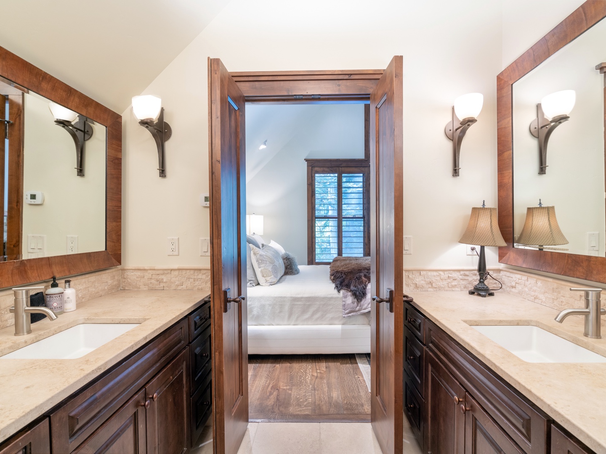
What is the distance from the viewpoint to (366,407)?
202cm

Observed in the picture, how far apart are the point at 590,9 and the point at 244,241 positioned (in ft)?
6.62

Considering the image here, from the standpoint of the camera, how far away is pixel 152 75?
198cm

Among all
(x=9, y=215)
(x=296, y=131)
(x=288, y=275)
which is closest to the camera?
(x=9, y=215)

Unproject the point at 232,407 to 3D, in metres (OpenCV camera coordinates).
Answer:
(-0.37, 0.96, 1.57)

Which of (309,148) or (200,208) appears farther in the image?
(309,148)

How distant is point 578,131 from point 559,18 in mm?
686

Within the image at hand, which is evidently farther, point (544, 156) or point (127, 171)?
point (127, 171)

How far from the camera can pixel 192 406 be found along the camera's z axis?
5.01 ft

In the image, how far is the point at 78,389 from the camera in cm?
85

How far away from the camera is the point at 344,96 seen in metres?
1.76

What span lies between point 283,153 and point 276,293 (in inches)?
143

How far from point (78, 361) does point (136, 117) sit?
5.25 feet

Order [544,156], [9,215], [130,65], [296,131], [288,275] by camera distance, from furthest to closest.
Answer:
[296,131] > [288,275] > [130,65] > [544,156] > [9,215]

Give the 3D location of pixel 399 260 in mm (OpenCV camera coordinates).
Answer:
(452, 156, 1353)

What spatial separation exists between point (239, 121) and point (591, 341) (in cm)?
187

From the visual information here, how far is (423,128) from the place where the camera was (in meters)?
1.93

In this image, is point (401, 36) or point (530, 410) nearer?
point (530, 410)

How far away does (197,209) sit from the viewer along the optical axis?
6.59ft

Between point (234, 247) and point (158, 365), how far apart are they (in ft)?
2.12

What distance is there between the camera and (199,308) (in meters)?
1.68

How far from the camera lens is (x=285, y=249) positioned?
571cm

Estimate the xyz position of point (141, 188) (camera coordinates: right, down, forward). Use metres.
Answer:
(-1.10, -0.26, 2.02)
